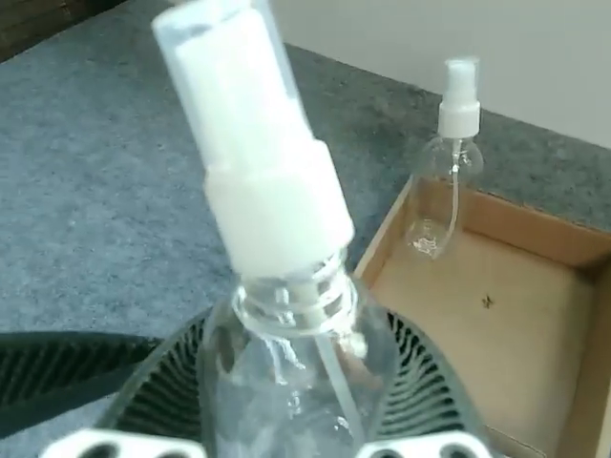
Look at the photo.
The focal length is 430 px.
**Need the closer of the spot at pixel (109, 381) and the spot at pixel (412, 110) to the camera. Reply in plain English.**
Checking the spot at pixel (109, 381) against the spot at pixel (412, 110), the one with less depth is the spot at pixel (109, 381).

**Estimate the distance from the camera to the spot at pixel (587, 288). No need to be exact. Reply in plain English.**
The image puts the spot at pixel (587, 288) at a depth of 31 centimeters.

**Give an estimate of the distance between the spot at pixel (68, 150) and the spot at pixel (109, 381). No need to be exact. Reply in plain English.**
In the real scene, the spot at pixel (68, 150) and the spot at pixel (109, 381) are separated by 39 centimeters, point to point.

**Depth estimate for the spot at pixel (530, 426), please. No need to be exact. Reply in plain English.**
As far as I can tell, the spot at pixel (530, 426) is 25 centimeters from the camera.

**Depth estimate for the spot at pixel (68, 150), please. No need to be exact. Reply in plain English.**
The spot at pixel (68, 150) lies at roughly 43 centimeters from the camera.

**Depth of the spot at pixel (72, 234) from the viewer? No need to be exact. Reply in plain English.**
In camera coordinates, the spot at pixel (72, 234) has a depth of 36 centimeters.

